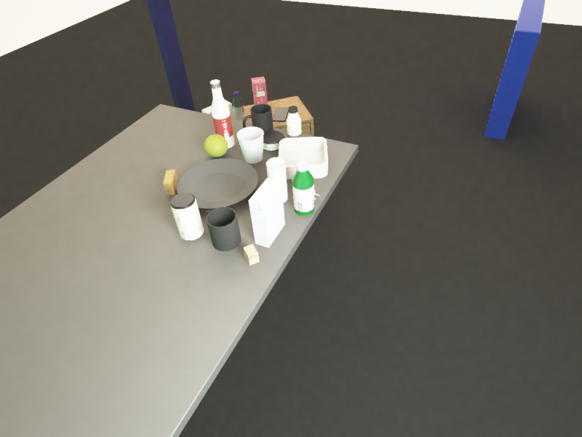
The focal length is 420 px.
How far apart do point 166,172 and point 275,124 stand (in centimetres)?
111.2

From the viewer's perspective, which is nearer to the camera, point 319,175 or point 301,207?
point 301,207

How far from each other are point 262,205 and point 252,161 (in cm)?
41.4

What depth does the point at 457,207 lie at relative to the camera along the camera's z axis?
2.451 meters

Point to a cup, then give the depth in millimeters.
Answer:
(253,146), 1342 millimeters

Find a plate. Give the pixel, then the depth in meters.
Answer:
[219,182], 1.325 meters

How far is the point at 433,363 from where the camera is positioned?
1.758 m

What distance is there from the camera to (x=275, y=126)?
2.305 m

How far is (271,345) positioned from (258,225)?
0.963 metres

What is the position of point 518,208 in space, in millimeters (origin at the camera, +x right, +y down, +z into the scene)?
(1307, -56, 2413)

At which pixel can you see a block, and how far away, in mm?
(170, 182), 1272 mm

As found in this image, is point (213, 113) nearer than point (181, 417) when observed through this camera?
No

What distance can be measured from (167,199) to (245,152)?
29.0 centimetres

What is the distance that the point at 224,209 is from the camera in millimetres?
1110

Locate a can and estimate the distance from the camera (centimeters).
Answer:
(187, 215), 108.3 centimeters

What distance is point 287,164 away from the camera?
1.378 m

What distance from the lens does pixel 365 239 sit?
2304 mm

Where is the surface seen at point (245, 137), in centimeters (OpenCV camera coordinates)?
(-15.1, -27.0, 139.6)

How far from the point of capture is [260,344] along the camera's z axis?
6.122ft

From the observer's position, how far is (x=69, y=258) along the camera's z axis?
3.687 ft

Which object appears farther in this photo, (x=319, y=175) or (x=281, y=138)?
(x=281, y=138)
